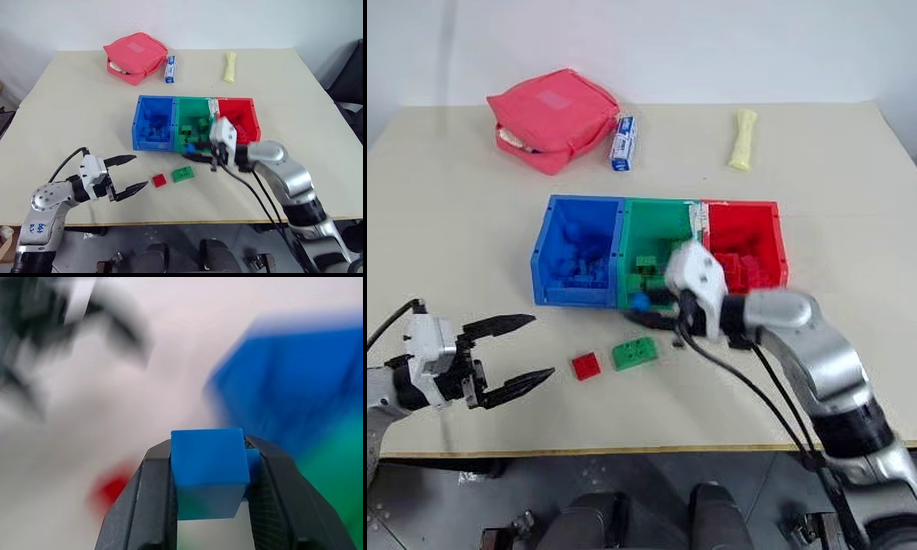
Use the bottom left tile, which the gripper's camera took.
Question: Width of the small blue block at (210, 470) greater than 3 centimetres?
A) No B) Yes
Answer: A

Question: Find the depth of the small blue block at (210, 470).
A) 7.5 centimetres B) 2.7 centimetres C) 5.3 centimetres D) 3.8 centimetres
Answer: A

